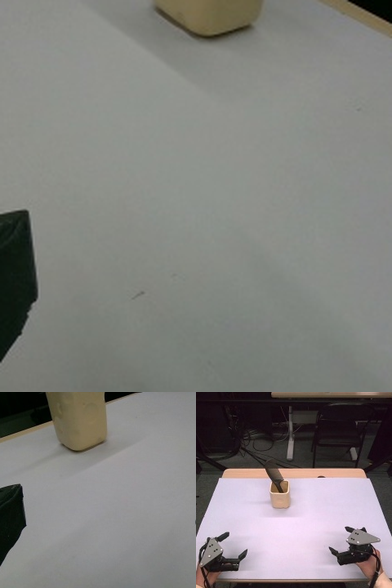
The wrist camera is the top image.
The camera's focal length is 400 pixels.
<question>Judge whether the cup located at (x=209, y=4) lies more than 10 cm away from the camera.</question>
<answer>yes</answer>
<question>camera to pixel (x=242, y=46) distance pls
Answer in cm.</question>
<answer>34.1 cm</answer>
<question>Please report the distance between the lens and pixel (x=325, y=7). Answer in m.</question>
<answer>0.430 m</answer>
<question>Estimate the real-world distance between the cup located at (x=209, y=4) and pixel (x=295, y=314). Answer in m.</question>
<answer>0.245 m</answer>
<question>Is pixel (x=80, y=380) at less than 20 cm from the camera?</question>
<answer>yes</answer>
